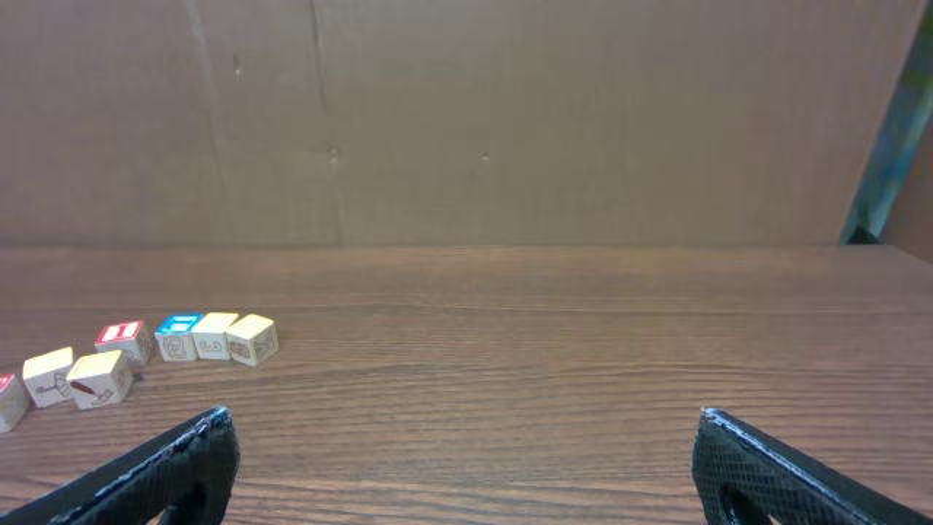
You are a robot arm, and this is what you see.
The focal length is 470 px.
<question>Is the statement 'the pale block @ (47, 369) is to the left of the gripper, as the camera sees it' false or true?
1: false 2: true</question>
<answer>2</answer>
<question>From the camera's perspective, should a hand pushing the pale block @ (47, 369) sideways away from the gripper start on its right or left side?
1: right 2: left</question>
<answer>1</answer>
